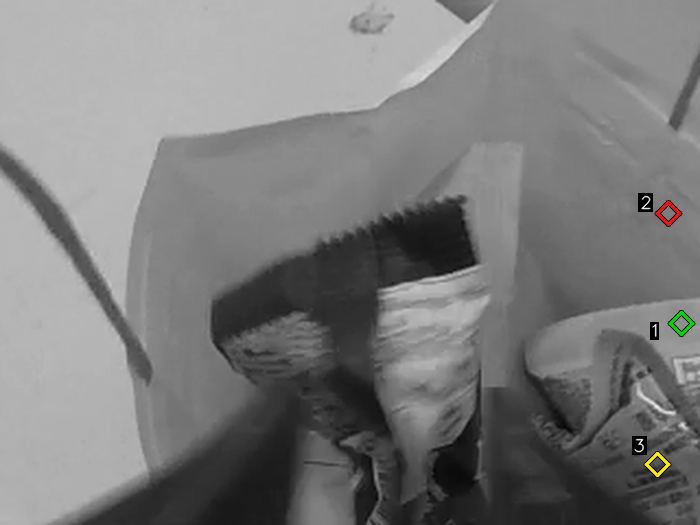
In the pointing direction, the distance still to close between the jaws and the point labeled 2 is 10 cm.
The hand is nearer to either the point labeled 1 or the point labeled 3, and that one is the point labeled 3.
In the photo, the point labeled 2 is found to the right of the gripper.
